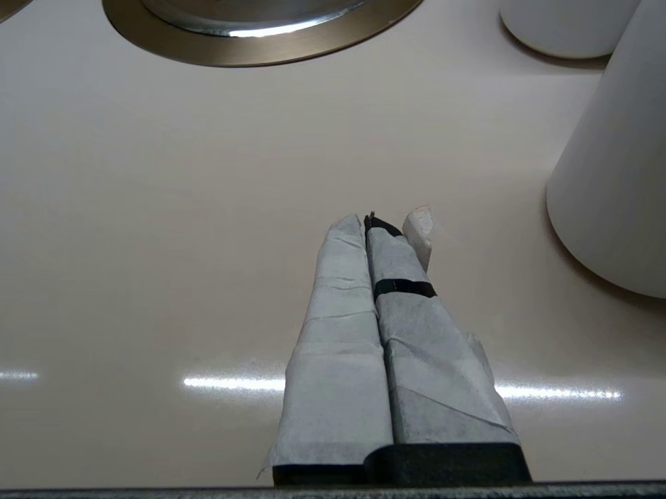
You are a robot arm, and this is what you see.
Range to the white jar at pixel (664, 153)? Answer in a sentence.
The depth is 13.1 cm.

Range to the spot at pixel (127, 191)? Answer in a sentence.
The depth is 22.9 cm.

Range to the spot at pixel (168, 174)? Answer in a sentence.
The depth is 23.3 cm.

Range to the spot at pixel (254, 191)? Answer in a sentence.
The depth is 22.4 cm.

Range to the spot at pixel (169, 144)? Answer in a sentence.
The depth is 24.4 cm.

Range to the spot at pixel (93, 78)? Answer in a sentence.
The depth is 27.6 cm.

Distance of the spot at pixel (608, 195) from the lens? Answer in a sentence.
Its depth is about 15.7 cm.

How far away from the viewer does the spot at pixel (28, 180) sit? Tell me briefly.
Close to 23.6 cm.

